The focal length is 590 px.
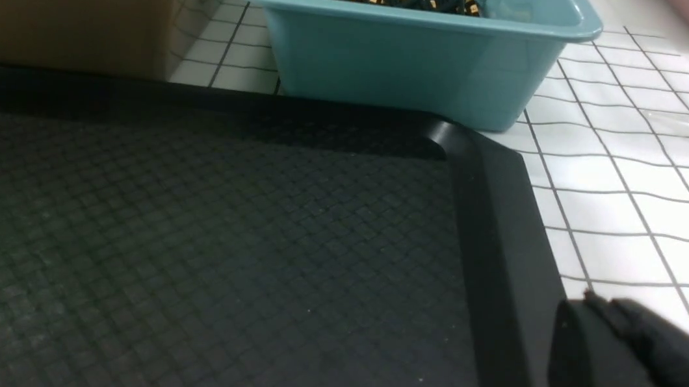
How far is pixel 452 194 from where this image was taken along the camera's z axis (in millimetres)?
357

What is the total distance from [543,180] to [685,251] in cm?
9.3

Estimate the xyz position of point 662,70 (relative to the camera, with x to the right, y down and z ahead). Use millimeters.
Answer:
(295, -115, 532)

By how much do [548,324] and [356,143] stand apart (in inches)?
7.19

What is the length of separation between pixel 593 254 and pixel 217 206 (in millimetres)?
216

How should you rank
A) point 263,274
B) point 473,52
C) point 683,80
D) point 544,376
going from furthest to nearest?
point 683,80 > point 473,52 > point 263,274 > point 544,376

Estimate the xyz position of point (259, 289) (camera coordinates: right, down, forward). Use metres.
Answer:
(-0.041, 0.047, 0.292)

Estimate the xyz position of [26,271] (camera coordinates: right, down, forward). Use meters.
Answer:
(-0.151, 0.037, 0.293)

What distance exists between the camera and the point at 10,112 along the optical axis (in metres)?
0.395

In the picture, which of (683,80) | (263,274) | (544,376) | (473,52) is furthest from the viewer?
(683,80)

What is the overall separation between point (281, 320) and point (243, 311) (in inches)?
0.73

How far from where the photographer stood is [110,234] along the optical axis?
0.316 meters

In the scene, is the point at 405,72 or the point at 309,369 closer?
the point at 309,369

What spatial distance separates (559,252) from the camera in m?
0.330

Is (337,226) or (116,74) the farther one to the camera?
(116,74)

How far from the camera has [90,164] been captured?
0.360m

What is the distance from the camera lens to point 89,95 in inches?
16.02

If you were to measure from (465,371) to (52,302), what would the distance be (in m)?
0.190

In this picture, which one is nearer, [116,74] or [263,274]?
[263,274]

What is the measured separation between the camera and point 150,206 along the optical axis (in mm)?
334

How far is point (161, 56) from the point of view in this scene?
421mm

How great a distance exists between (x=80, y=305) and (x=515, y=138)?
0.296 metres

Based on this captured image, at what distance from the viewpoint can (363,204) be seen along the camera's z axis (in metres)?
0.345
